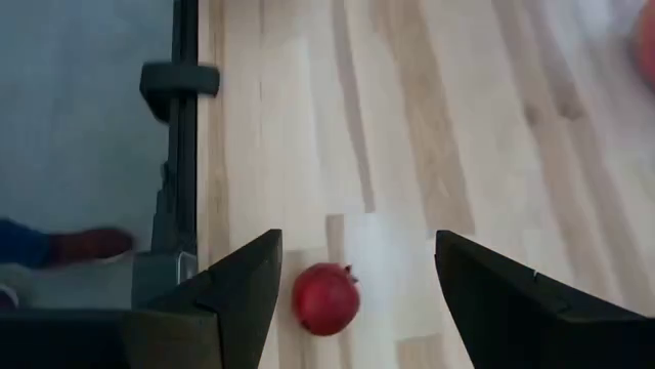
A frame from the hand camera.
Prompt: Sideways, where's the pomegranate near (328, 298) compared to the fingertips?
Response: 10 millimeters to the left

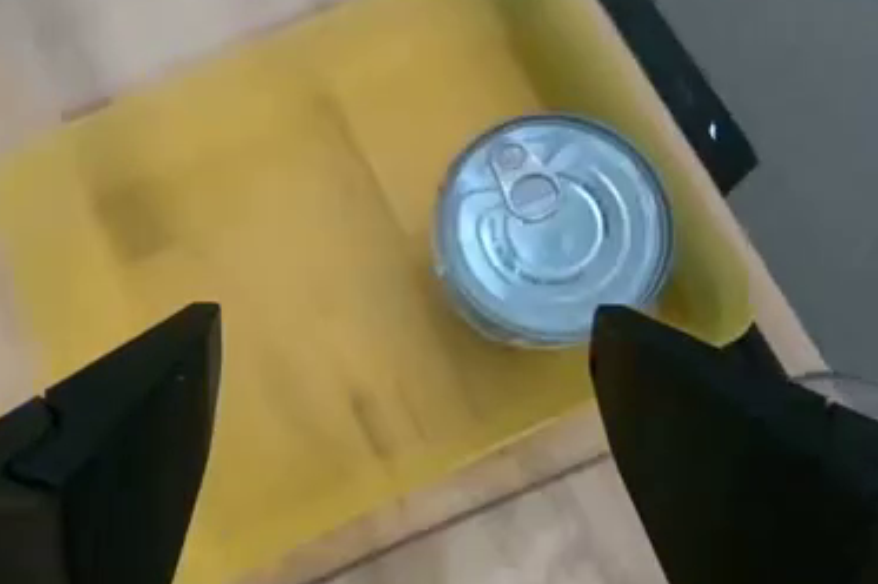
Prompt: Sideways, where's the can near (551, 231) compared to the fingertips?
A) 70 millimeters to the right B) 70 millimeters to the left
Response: A) 70 millimeters to the right

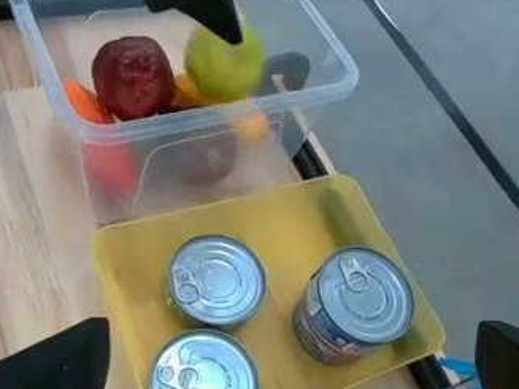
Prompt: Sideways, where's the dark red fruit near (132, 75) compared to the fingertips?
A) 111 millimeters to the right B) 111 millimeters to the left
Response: B) 111 millimeters to the left

